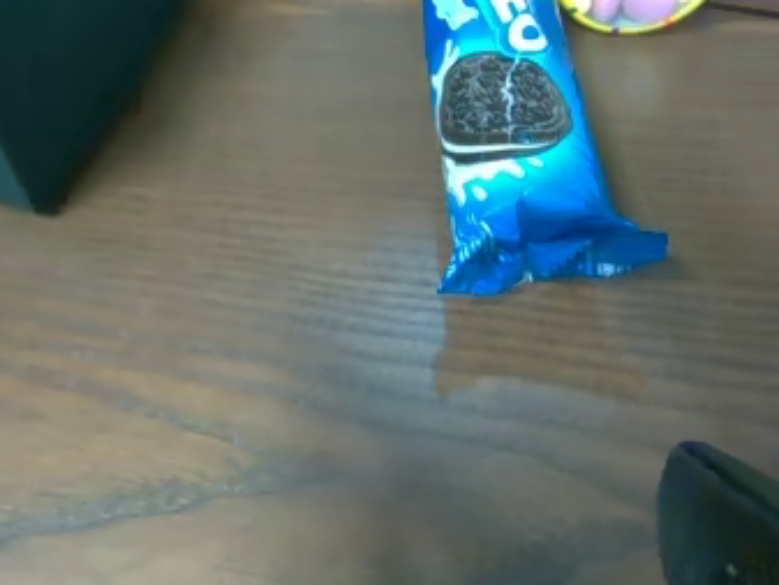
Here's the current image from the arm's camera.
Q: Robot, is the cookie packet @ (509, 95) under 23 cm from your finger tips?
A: Yes.
